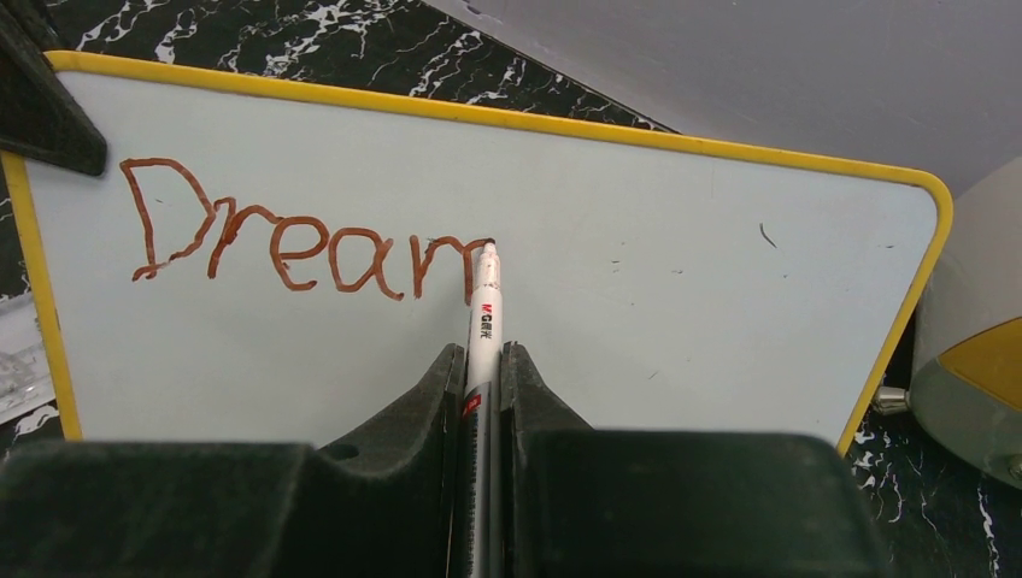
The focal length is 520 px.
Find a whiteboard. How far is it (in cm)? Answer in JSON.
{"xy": [718, 264], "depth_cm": 20.8}
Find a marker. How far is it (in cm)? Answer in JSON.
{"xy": [477, 553], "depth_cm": 9.2}
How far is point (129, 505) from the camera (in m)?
0.031
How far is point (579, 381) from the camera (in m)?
0.221
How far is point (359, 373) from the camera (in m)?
0.212
